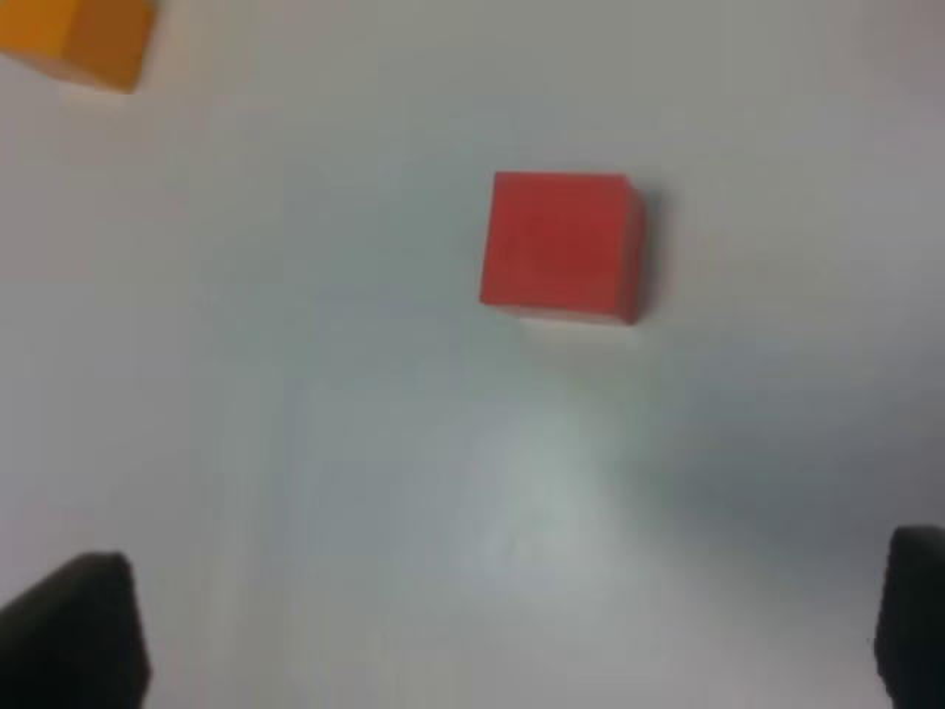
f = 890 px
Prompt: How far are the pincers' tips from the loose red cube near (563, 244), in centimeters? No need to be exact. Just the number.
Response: 15

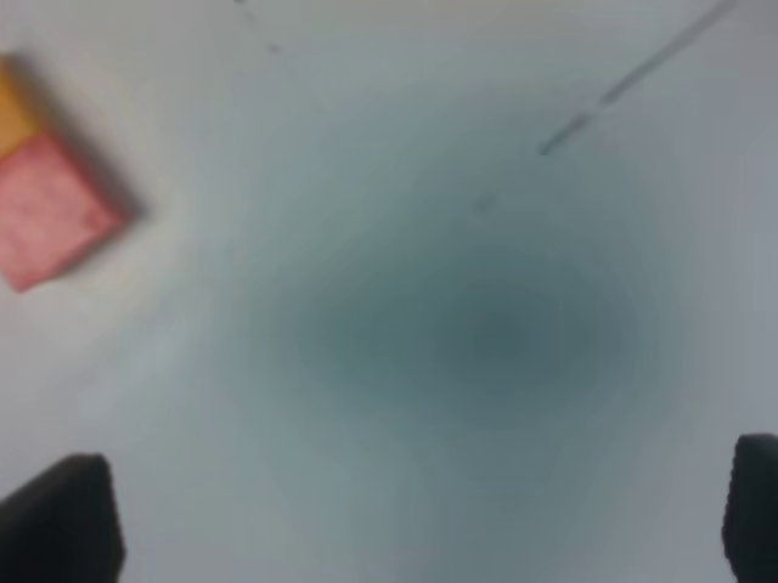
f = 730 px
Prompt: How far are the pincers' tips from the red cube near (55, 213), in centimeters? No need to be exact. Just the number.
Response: 19

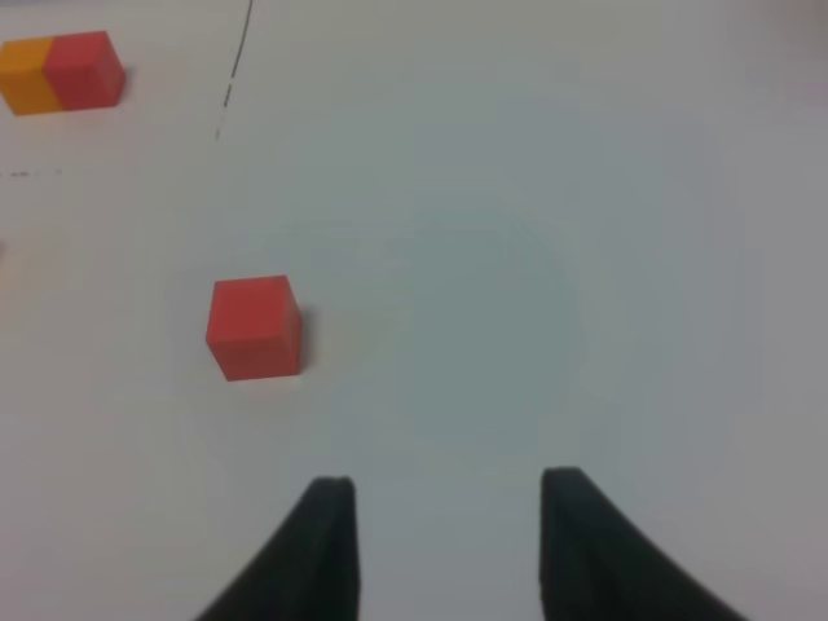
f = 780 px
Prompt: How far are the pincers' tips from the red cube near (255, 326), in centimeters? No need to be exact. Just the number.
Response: 27

